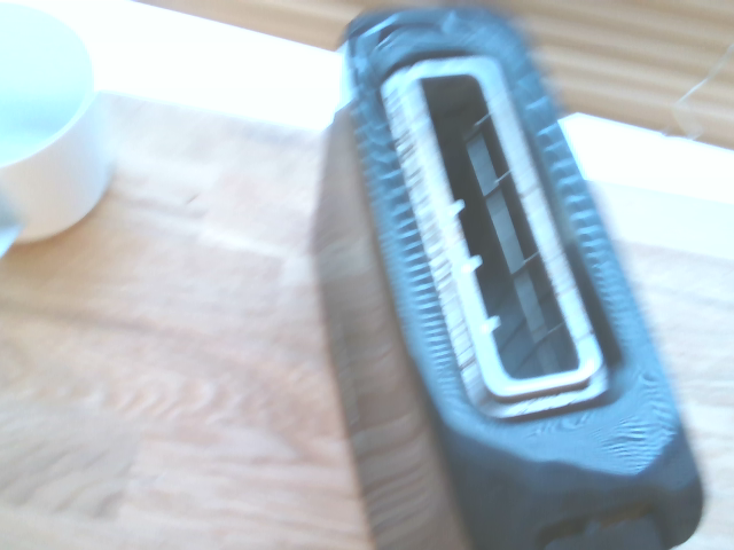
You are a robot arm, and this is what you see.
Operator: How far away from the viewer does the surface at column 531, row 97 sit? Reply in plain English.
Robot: Along the camera's viewing axis, the surface at column 531, row 97 is 26.3 cm out.
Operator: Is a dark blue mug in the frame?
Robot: No
